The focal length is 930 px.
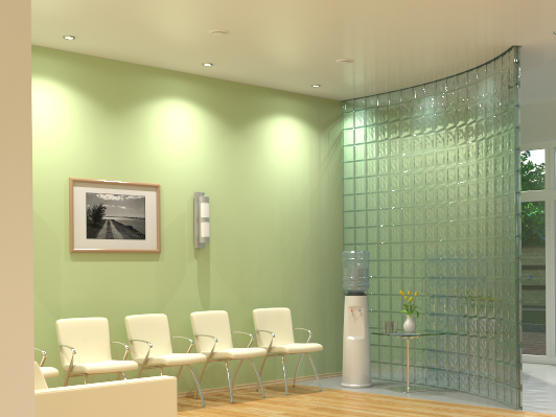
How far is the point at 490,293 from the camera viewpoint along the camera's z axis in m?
8.99

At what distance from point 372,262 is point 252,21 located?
4014 millimetres

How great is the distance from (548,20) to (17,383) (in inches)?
211

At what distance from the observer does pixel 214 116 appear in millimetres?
10080

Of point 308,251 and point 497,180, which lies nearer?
point 497,180

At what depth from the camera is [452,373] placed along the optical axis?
9.68 meters

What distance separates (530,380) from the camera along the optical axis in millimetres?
10314

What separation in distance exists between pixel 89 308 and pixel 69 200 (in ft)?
3.40

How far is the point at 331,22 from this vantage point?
7.76 metres

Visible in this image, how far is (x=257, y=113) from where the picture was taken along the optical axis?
10484mm

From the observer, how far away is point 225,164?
10138 mm

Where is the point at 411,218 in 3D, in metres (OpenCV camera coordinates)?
(1.50, 0.12, 10.39)

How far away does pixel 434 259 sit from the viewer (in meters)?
10.0

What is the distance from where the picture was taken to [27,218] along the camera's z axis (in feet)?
13.5

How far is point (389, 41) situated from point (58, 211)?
3.40m

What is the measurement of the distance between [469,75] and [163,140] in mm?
3201

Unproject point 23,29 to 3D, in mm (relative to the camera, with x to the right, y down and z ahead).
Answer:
(-1077, -757, 4160)

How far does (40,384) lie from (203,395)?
513 centimetres

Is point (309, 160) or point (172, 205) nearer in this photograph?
point (172, 205)

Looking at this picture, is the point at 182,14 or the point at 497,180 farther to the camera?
the point at 497,180

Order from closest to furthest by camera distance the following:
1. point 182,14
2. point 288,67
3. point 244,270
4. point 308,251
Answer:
point 182,14
point 288,67
point 244,270
point 308,251

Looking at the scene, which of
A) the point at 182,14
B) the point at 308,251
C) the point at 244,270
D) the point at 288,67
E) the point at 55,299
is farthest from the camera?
the point at 308,251

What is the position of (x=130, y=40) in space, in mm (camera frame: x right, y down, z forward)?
(-1292, -1479, 8503)
